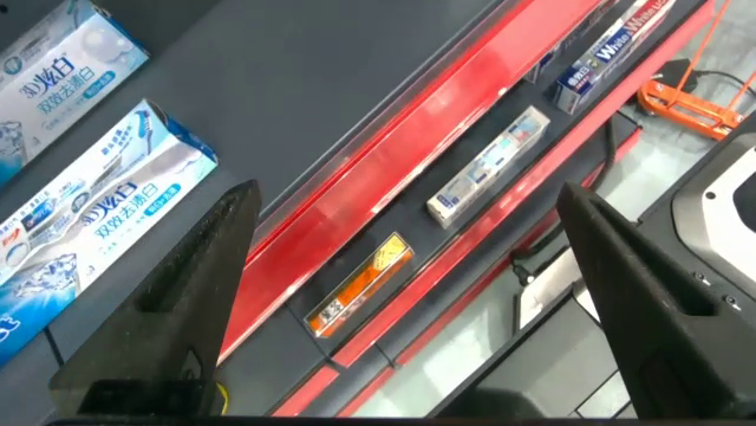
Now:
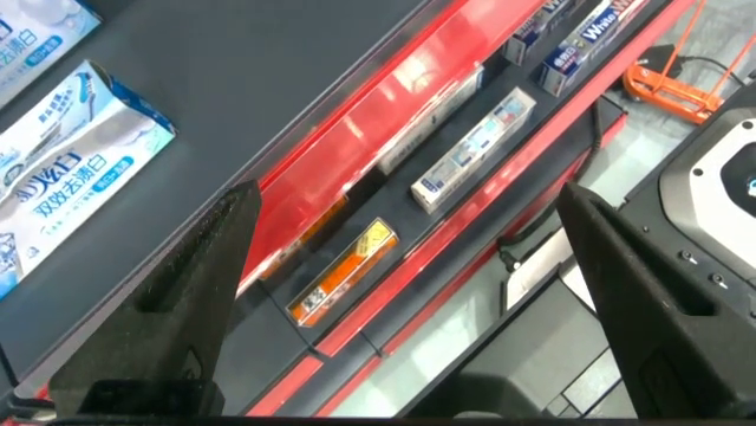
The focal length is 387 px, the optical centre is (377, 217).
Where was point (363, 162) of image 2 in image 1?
[389, 188]
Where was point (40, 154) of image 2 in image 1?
[104, 184]
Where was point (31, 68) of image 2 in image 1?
[87, 100]
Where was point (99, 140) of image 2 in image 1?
[154, 170]
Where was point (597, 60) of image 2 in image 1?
[610, 80]
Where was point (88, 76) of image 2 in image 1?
[146, 114]
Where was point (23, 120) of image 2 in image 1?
[88, 152]
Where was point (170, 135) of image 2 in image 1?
[214, 164]
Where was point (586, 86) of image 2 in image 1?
[599, 105]
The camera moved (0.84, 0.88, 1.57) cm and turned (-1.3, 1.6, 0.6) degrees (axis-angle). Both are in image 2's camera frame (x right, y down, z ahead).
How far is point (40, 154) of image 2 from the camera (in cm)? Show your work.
Match in image 1: (104, 184)
Lens distortion: small
Corrected for the turn = (104, 184) rotated by (1.3, -1.6, -0.6) degrees = (86, 177)
Shift in x = 86 − 40 = 46 px
Pixels from centre = 86 − 377 = -291 px
Depth = (focal length × move right − pixels from centre × move ahead) / shift = (387 × 0.84 − (-291) × 1.57) / 46 = (325.08 − (-456.87)) / 46 = 781.95 / 46 = 17.0 cm
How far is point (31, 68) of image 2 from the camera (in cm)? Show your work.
Match in image 1: (87, 100)
Lens distortion: small
Corrected for the turn = (87, 100) rotated by (1.3, -1.6, -0.6) degrees = (66, 91)
Shift in x = 66 − 31 = 35 px
Pixels from centre = 66 − 377 = -311 px
Depth = (focal length × move right − pixels from centre × move ahead) / shift = (387 × 0.84 − (-311) × 1.57) / 35 = (325.08 − (-488.27)) / 35 = 813.35 / 35 = 23.2 cm
